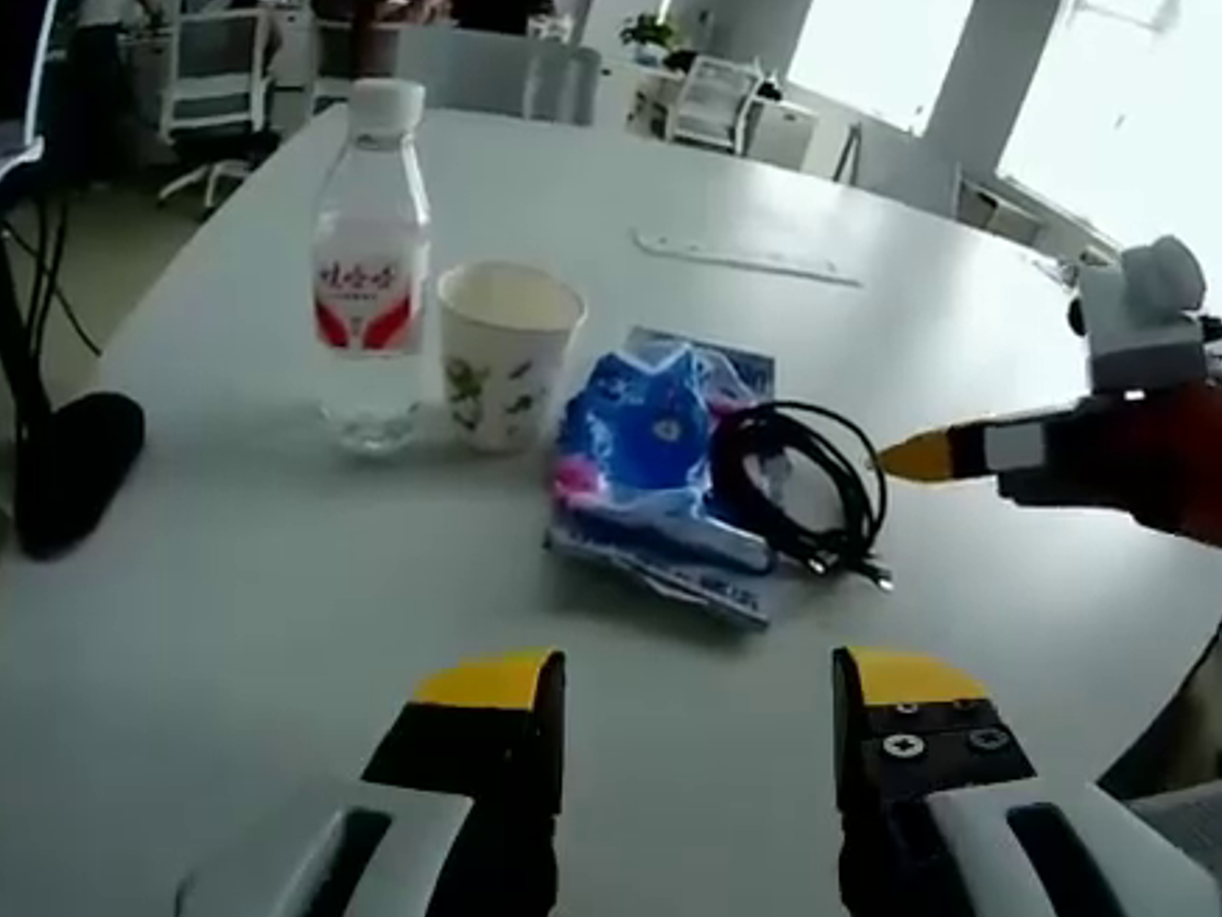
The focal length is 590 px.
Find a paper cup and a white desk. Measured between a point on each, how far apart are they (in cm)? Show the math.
Paper cup: at (507, 353), depth ≈ 25.0 cm
White desk: at (208, 568), depth ≈ 17.4 cm
Difference across the image ≈ 15.0 cm
Depth difference = 25.0 - 17.4 = 7.6 cm
Total distance = √(difference across the image² + depth difference²) = √(15.0² + 7.6²) = 16.8 cm
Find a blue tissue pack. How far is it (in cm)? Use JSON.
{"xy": [655, 462], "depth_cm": 29.7}
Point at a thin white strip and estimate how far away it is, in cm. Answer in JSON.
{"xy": [748, 258], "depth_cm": 64.5}
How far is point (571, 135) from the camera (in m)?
0.945
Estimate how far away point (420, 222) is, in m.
0.214
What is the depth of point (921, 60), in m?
3.139
